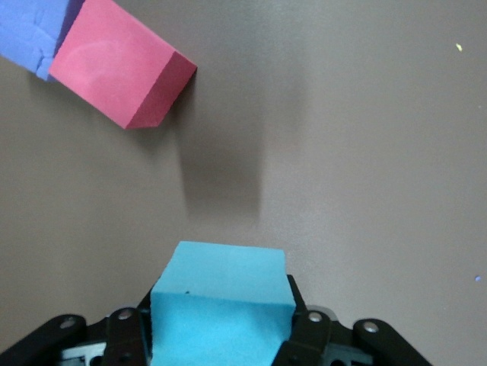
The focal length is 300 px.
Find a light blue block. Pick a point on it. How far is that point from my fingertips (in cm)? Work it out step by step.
Where the fingertips would meet: pixel (227, 298), depth ≈ 16.4 cm
Light blue block: pixel (222, 301), depth ≈ 11.8 cm
Forward = object depth - fingertip depth = 11.8 - 16.4 = -4.6 cm
Right of the fingertips ≈ 0.1 cm
Down from the fingertips ≈ -1.6 cm
Total distance = √(forward² + right² + down²) = √((-4.6)² + 0.1² + (-1.6)²) = 4.9 cm
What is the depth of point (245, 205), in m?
0.260
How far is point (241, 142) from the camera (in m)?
0.246
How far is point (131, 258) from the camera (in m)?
0.279
